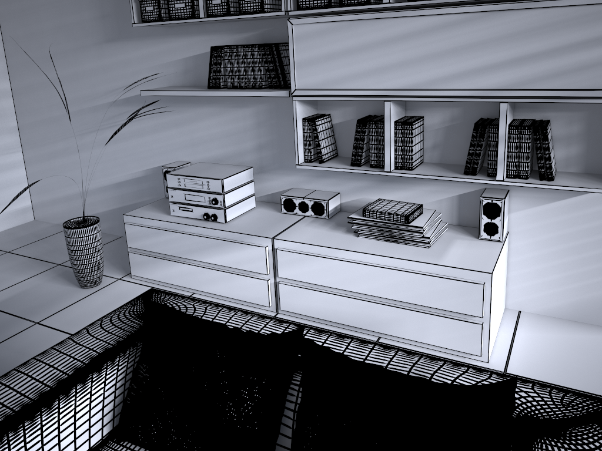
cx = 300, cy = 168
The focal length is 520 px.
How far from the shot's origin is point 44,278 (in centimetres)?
351

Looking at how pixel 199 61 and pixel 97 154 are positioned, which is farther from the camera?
pixel 97 154

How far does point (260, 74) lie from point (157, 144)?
1.22 m

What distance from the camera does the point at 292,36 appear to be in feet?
9.02

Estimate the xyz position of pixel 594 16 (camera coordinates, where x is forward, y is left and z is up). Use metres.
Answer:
(2.10, -1.19, 0.61)

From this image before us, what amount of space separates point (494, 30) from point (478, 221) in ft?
3.44

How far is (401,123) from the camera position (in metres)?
2.66

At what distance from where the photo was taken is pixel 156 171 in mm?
3890

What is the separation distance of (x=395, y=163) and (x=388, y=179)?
298mm

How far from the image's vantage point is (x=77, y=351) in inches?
64.9

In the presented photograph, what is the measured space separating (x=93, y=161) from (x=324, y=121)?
2186mm

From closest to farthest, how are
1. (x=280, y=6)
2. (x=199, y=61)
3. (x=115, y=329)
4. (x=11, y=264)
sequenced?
(x=115, y=329) < (x=280, y=6) < (x=199, y=61) < (x=11, y=264)

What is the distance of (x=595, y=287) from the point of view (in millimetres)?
2614

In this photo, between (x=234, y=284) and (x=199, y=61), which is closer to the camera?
(x=234, y=284)

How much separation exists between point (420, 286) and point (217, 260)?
1.20 m

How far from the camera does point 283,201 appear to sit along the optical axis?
10.4ft

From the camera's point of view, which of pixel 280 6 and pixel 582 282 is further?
pixel 280 6

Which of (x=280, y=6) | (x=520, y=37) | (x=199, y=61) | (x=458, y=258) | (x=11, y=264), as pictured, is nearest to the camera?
(x=520, y=37)

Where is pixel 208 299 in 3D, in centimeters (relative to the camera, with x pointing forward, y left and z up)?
(312, 56, -79)

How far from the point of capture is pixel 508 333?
2.61 meters

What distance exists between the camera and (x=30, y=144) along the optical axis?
4539mm

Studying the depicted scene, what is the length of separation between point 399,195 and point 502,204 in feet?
2.01

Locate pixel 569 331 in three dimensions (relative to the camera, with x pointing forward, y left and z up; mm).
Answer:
(2609, -1354, -824)
